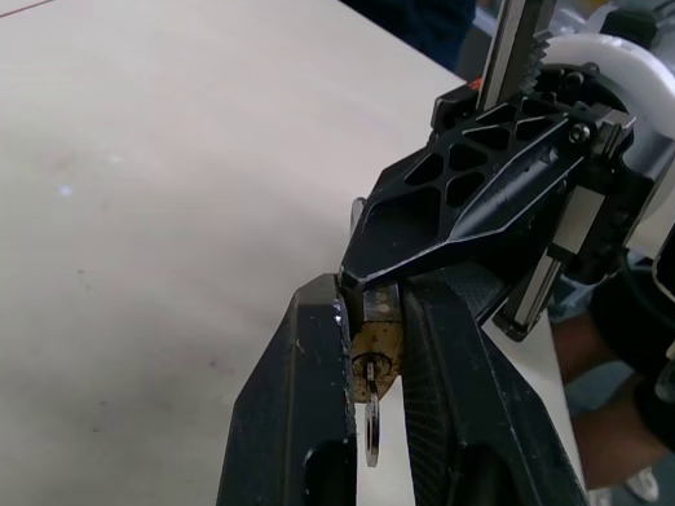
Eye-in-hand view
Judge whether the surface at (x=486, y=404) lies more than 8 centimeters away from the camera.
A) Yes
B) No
B
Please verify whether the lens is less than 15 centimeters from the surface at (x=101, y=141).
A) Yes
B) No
B
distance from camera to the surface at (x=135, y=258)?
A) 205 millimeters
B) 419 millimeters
A
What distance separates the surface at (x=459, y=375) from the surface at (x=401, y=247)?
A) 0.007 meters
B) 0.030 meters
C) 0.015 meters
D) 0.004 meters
B
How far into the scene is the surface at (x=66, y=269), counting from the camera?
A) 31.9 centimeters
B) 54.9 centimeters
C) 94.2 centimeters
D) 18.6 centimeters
D
